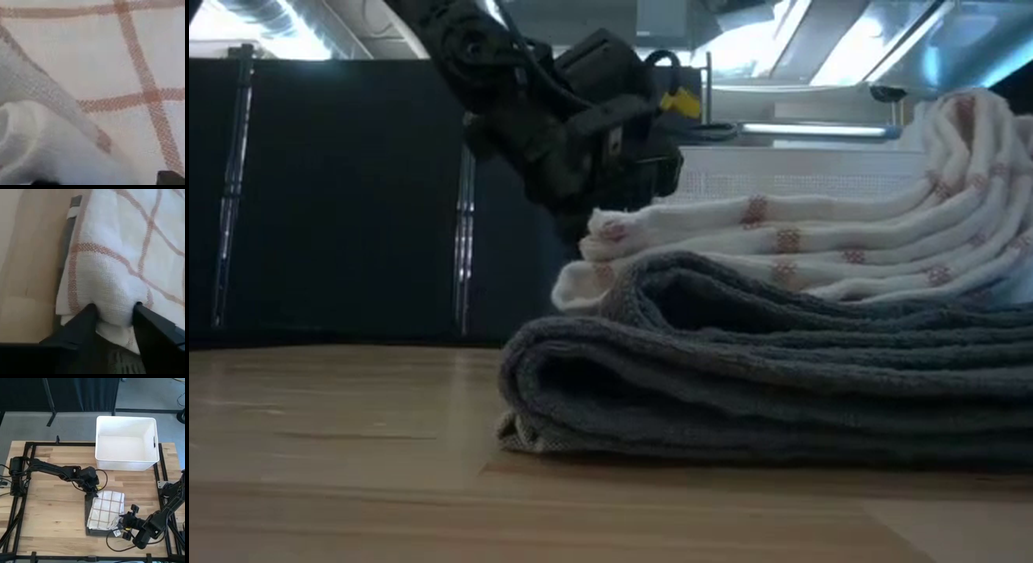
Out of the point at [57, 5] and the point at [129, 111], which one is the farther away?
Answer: The point at [57, 5]
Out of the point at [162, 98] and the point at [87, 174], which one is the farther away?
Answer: The point at [162, 98]
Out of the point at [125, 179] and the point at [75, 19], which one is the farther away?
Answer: The point at [75, 19]
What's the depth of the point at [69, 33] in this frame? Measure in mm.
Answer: About 192 millimetres
